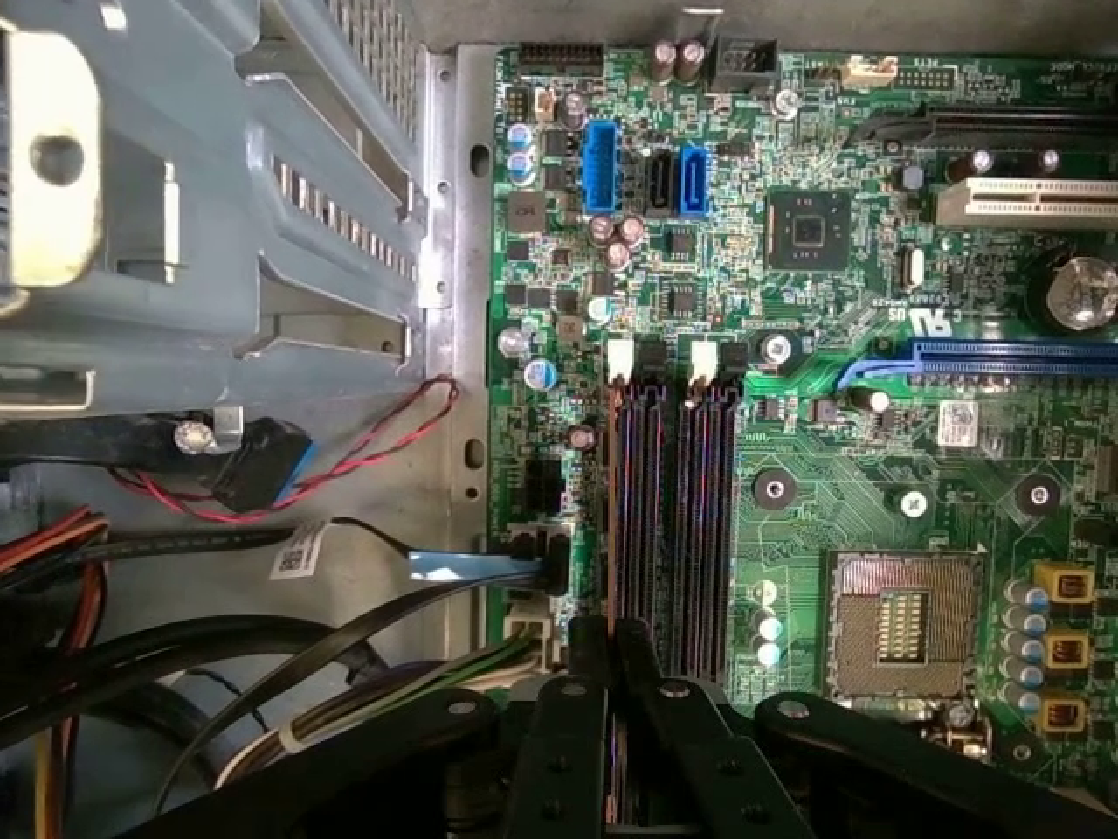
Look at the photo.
Input: In the photo, compared with the CPU socket, is the grey drive cage down or up?
Output: up
Input: Taking the CPU socket as the reference, is the grey drive cage closer or farther from the camera's point of view?
Output: closer
Input: if the fingers only open to 2 centimetres, is the CPU socket too wide for them?
Output: yes
Input: To bring the CPU socket to the grey drive cage, is the motion to the right or to the left in the image?
Output: left
